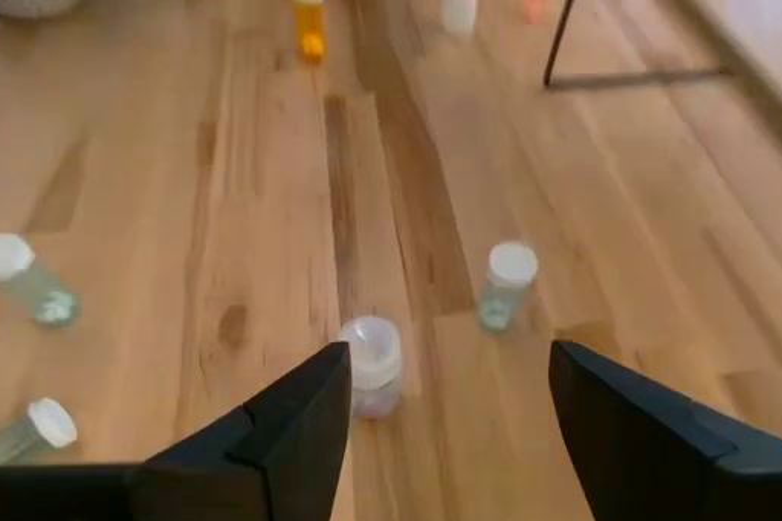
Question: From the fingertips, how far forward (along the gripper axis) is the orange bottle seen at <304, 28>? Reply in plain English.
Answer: The orange bottle seen at <304, 28> lies ahead of the gripper tips, along the gripper axis, by 392 millimeters.

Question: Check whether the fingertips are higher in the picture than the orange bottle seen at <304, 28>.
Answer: No.

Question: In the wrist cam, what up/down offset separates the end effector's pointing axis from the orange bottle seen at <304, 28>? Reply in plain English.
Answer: The tool-frame vertical offset from the gripper line to the orange bottle seen at <304, 28> comes out to 108 millimeters up.

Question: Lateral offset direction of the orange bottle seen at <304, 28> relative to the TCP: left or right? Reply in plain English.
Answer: In this image, the orange bottle seen at <304, 28> sits on the gripper's left.

